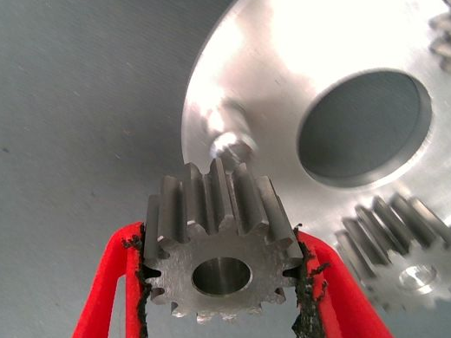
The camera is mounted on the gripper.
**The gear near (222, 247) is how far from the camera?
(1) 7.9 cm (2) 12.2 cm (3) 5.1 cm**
(1) 7.9 cm

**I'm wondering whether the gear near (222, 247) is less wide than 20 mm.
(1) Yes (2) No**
(2) No

